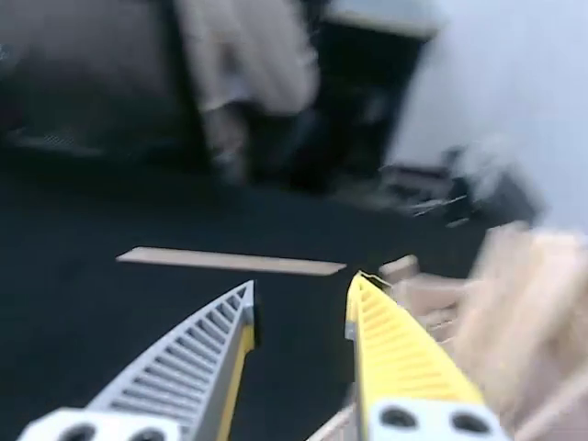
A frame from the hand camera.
I want to know how far pixel (127, 241) is from the camera. No need to be exact. Answer in a sentence.
Answer:
From the viewpoint of this photo, pixel (127, 241) is 40 cm away.
How far is pixel (149, 368) to pixel (127, 241)? No need to be exact. Answer in a sentence.
Answer:
Measured point to point, pixel (149, 368) and pixel (127, 241) are 34 cm apart.
Please tell me the depth of pixel (367, 227) as seen from the camera. No need to be exact. Answer in a sentence.
Answer:
The distance from the camera to pixel (367, 227) is 47 cm.
Between pixel (539, 136) and pixel (211, 391), how far is it? No need to be exact. Answer in a sentence.
Answer:
distance from pixel (211, 391) to pixel (539, 136) is roughly 134 cm
Quick one: depth of pixel (149, 368)? No need to be exact. Answer in a sentence.
Answer:
Looking through the camera, pixel (149, 368) is about 9 cm away.
Need the closer of pixel (81, 247) and pixel (211, 391) to the camera. Answer in a sentence.
Answer:
Comparing pixel (81, 247) with pixel (211, 391), the nearer to the camera is pixel (211, 391).
